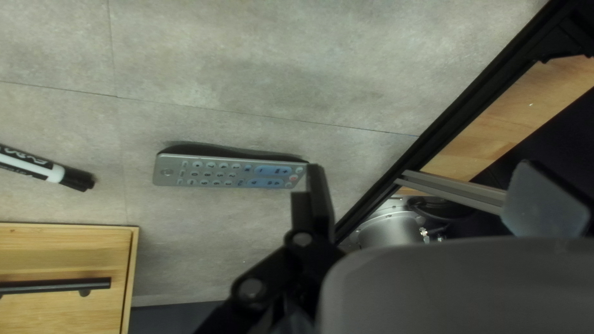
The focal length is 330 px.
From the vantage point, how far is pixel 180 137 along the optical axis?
1.015ft

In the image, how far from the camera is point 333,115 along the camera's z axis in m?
0.318

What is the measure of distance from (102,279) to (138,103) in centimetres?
20.6

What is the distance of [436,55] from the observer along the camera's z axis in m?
0.277

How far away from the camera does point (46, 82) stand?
240 millimetres

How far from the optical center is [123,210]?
39.7cm

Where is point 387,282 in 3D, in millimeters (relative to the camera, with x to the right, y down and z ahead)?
(21, 25, 76)

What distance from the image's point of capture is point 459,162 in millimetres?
433

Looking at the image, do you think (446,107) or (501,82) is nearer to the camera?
(501,82)

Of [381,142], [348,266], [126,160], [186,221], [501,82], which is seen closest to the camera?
[348,266]

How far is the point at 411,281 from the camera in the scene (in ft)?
0.249

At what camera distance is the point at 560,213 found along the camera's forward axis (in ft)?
0.407

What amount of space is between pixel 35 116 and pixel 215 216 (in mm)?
233

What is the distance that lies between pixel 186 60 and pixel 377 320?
0.228 metres

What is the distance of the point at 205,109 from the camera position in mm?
286

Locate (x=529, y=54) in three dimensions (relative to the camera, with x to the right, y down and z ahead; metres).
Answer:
(0.189, -0.095, 0.267)

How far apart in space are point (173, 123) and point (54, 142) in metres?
0.103

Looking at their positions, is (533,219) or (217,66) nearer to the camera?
(533,219)

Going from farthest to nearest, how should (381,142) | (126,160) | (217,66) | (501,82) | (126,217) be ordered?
1. (126,217)
2. (381,142)
3. (126,160)
4. (501,82)
5. (217,66)

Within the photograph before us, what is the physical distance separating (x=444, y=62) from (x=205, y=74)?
20.0 cm

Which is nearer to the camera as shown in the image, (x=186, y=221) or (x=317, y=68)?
(x=317, y=68)

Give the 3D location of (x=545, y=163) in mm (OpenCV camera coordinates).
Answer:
(296, -11, 392)

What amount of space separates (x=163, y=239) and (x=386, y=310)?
46.2cm
